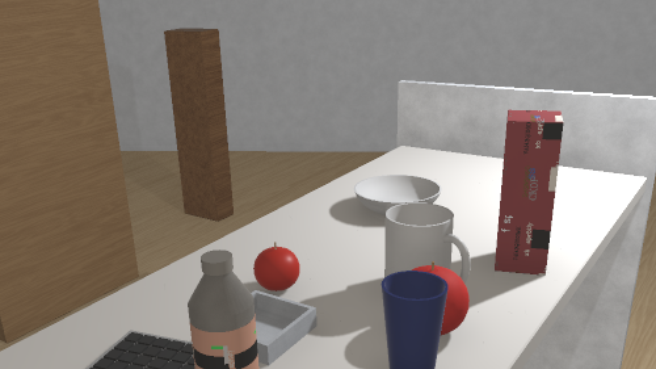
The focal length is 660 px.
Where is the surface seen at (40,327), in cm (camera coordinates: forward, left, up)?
(212.5, 96.8, -48.0)

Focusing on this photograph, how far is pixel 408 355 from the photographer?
66.0cm

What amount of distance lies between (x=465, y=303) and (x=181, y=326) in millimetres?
339

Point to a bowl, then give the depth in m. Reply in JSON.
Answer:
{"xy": [395, 191], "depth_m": 1.209}

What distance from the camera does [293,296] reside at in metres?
0.865

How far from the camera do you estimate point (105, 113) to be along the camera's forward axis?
2241mm

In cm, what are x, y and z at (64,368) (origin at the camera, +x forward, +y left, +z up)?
(70.9, 29.6, -20.6)

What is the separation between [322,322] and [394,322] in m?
0.166

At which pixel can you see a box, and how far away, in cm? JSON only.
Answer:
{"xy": [528, 191], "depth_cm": 88.0}

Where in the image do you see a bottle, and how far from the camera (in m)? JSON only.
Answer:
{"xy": [223, 338], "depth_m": 0.604}

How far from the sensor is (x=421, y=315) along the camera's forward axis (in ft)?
2.098

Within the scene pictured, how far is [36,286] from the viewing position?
209.2cm

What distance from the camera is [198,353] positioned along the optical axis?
0.619 metres

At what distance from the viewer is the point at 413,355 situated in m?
0.659

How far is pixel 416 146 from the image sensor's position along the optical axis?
1.535m
